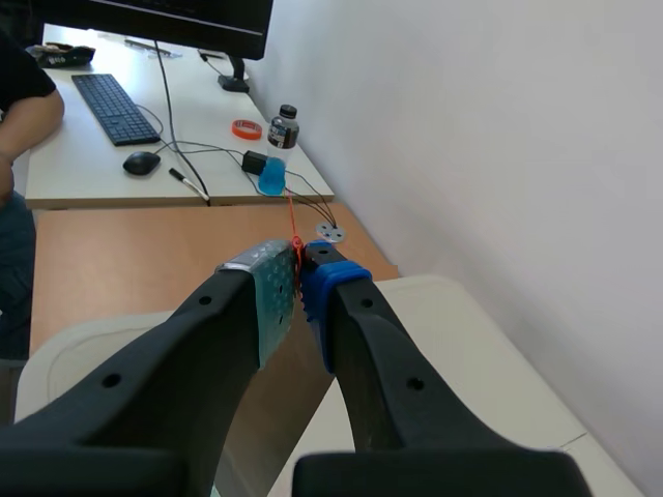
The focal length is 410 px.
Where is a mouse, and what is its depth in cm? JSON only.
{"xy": [141, 163], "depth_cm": 93.4}
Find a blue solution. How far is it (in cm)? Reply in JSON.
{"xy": [272, 178], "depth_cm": 102.0}
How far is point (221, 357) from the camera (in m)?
0.087
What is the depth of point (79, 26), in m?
1.074
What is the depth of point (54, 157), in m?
0.897
